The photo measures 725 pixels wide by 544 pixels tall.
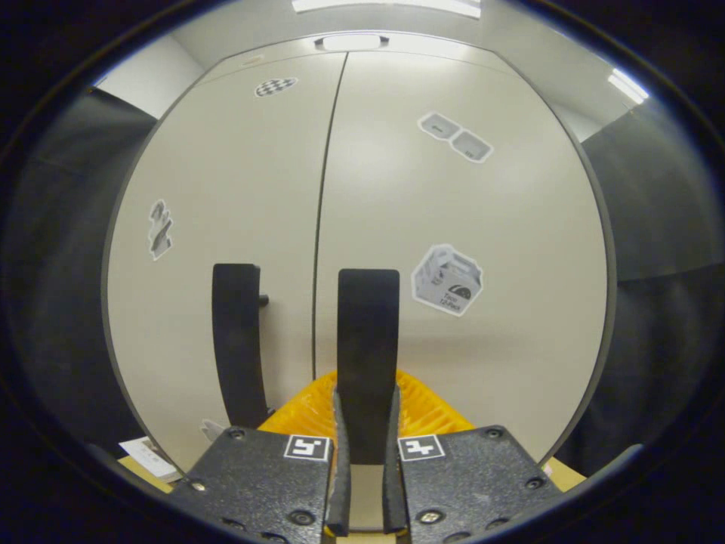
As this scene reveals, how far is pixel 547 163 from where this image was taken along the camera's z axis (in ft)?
0.493

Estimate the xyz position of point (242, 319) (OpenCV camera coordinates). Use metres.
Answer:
(-0.064, 0.028, 0.114)

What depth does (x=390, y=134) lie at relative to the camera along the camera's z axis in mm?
161

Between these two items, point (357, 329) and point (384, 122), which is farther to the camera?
point (384, 122)

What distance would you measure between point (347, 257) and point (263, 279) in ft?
0.198

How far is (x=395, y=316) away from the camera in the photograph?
10.8cm

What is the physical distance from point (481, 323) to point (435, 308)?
36mm

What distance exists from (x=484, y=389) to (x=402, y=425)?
10.6 centimetres

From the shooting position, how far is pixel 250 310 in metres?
0.116

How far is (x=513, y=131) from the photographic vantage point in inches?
6.11

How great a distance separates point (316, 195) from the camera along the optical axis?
16.0 centimetres

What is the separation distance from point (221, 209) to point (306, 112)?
0.122m

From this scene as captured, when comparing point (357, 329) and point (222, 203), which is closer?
point (357, 329)

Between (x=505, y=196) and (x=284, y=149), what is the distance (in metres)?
0.177

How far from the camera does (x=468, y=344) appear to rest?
0.474ft

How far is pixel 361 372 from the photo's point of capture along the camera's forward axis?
4.15 inches

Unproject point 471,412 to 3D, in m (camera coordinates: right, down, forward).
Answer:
(0.082, 0.120, 0.140)

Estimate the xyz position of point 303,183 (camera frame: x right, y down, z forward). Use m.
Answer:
(-0.043, -0.072, 0.161)

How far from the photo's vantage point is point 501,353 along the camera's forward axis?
0.466 ft

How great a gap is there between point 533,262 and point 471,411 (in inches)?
5.28
